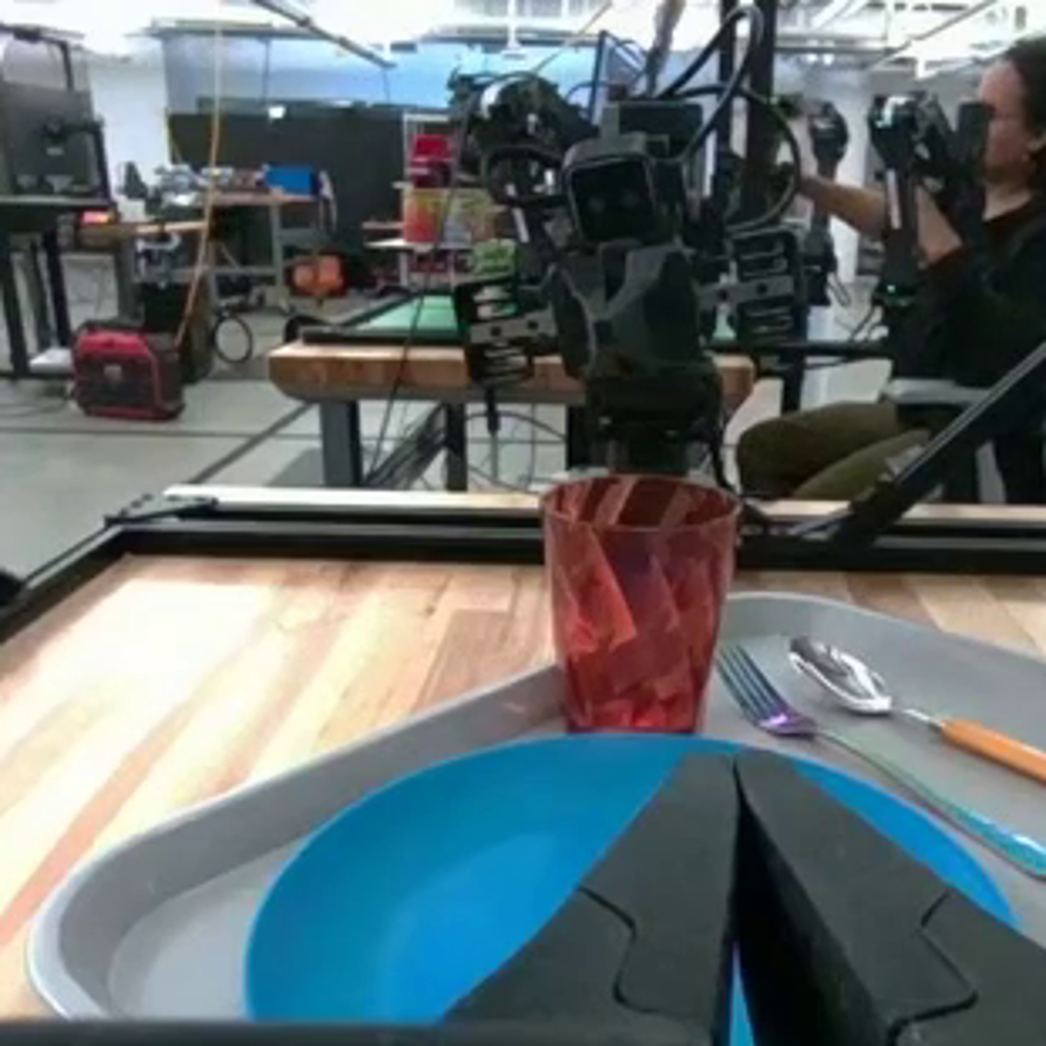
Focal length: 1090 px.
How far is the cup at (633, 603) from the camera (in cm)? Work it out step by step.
Real size ~ 7.6 cm
Edges: (553, 603), (721, 603)
Size in the image = 721 - 553 = 168 px
Distance = focal length * real size / size in the image = 1090 * 7.6 / 168 = 49.3 cm
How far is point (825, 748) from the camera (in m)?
0.519
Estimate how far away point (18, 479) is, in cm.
399.8
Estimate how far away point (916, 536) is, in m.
0.793
